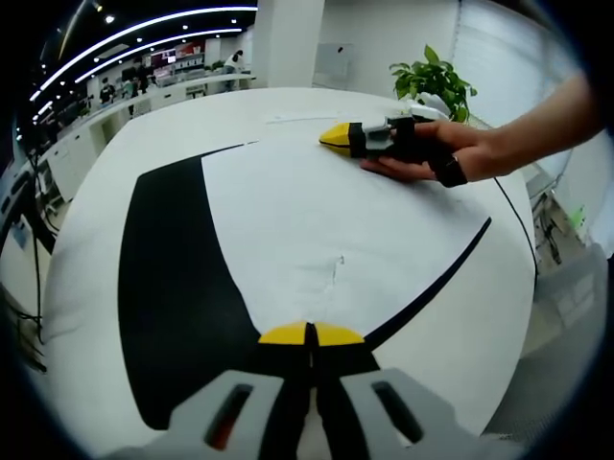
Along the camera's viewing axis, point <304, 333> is 0.093 meters out.
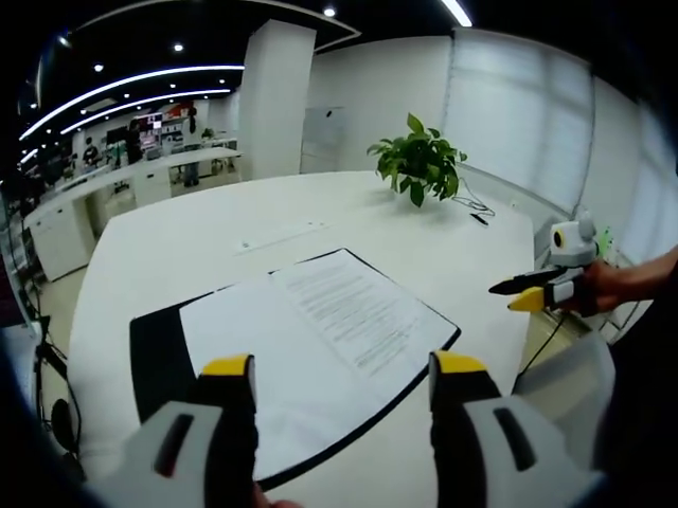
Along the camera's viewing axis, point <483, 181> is 1.918 meters out.
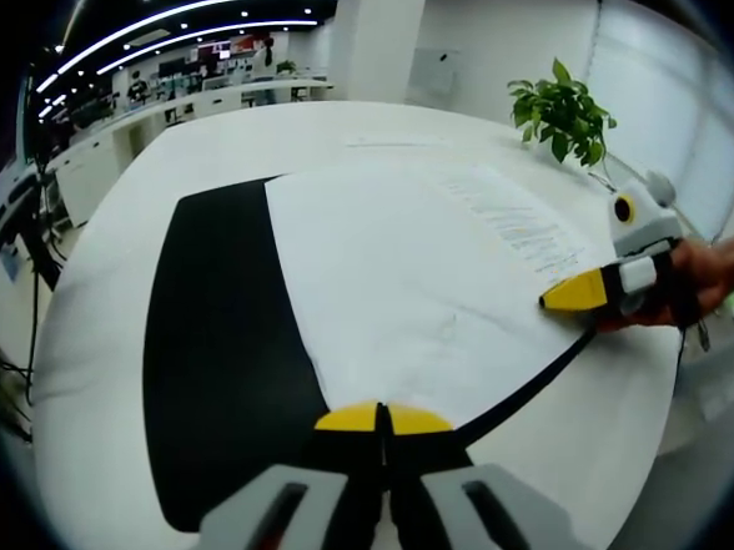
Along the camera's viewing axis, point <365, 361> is 0.137 meters out.
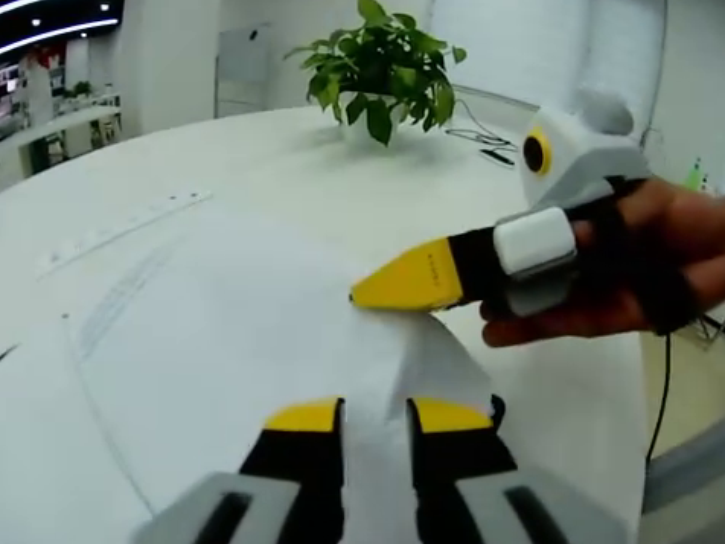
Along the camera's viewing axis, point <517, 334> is 0.147 meters out.
